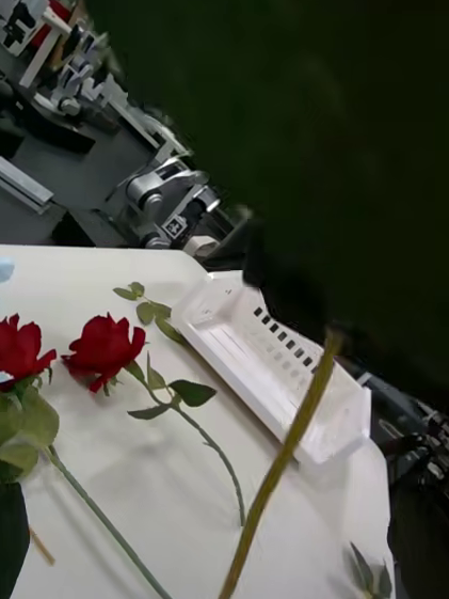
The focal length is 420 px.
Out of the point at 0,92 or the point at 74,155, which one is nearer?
the point at 0,92

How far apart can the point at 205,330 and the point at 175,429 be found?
304mm

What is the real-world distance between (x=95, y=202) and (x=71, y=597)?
315.6 cm

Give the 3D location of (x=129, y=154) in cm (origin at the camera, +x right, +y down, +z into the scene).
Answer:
(-120.1, -184.3, 520.2)

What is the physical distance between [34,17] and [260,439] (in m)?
2.550

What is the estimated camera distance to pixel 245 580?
433 millimetres

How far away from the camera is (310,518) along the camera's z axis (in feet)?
1.968

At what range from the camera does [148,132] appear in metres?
5.951

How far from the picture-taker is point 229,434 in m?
0.620

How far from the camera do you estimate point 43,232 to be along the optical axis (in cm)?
226.0

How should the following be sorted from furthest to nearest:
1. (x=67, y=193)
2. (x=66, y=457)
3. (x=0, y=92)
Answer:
(x=67, y=193), (x=0, y=92), (x=66, y=457)

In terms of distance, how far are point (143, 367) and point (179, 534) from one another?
22.9cm

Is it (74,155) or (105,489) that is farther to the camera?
(74,155)

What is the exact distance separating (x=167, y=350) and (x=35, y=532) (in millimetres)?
371

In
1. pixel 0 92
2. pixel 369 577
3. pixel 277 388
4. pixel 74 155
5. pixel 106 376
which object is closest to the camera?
pixel 106 376

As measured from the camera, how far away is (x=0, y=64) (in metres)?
3.940

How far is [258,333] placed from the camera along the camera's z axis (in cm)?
92.4

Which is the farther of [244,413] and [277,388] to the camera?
[277,388]

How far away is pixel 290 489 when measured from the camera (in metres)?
0.619

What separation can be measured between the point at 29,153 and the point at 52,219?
0.889 metres

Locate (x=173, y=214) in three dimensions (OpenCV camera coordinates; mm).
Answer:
(-276, -461, 2235)

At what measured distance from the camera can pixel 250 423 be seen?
2.238ft

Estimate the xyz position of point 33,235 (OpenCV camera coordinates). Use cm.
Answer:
(-101.2, -34.1, 217.1)
